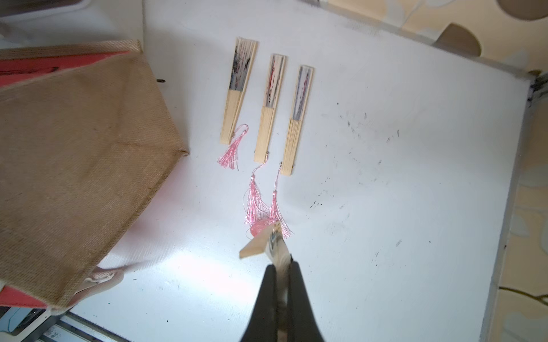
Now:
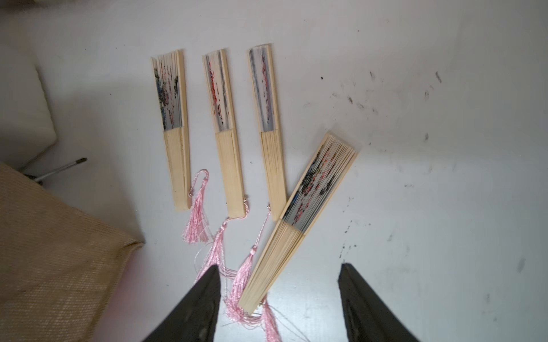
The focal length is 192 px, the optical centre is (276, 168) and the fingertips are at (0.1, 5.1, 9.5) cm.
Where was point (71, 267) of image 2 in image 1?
[155, 146]
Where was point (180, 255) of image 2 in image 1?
[212, 170]
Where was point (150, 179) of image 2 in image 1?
[207, 115]
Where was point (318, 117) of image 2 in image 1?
[327, 125]
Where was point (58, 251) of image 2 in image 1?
[155, 132]
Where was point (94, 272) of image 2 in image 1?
[162, 156]
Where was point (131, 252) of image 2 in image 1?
[182, 156]
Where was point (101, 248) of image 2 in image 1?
[170, 143]
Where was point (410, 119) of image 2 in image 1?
[376, 149]
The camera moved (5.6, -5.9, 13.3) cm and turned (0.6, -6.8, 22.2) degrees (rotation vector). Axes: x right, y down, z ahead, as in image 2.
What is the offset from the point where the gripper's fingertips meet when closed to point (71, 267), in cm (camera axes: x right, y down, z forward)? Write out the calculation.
Match in image 1: (155, 146)
Lens distortion: small
With the camera's turn undone = (155, 146) rotated by (-0.6, 6.8, -22.2) degrees = (185, 189)
Disparity in x = 185 - 71 = 114 px
Pixels from centre = 185 - 276 = -91 px
Depth = (focal length * move right - pixels from centre * move ahead) / disparity = (192 * 5.6 - (-91) * 13.3) / 114 = (1075.2 - (-1210.3)) / 114 = 2285.5 / 114 = 20.0 cm
Right of the camera ~ -21.4 cm
Down from the camera ~ 9.7 cm
Offset = (right, down, depth) - fingertips = (-21.4, 9.7, 20.0) - (0.1, 5.1, 9.5) = (-21.5, 4.6, 10.5) cm
Between the fingers? no
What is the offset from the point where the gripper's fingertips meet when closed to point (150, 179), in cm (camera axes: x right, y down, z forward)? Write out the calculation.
Match in image 1: (207, 115)
Lens distortion: small
With the camera's turn undone = (207, 115) rotated by (-0.6, 6.8, -22.2) degrees = (218, 144)
Disparity in x = 218 - 150 = 68 px
Pixels from centre = 218 - 276 = -58 px
Depth = (focal length * move right - pixels from centre * move ahead) / disparity = (192 * 5.6 - (-58) * 13.3) / 68 = (1075.2 - (-771.4)) / 68 = 1846.6 / 68 = 27.2 cm
Right of the camera = (x - centre x) * depth / focal length = (150 - 276) * 27.2 / 192 = -17.8 cm
Down from the camera = (y - centre y) * depth / focal length = (179 - 168) * 27.2 / 192 = 1.6 cm
Offset = (right, down, depth) - fingertips = (-17.8, 1.6, 27.2) - (0.1, 5.1, 9.5) = (-17.9, -3.5, 17.7) cm
Between the fingers? no
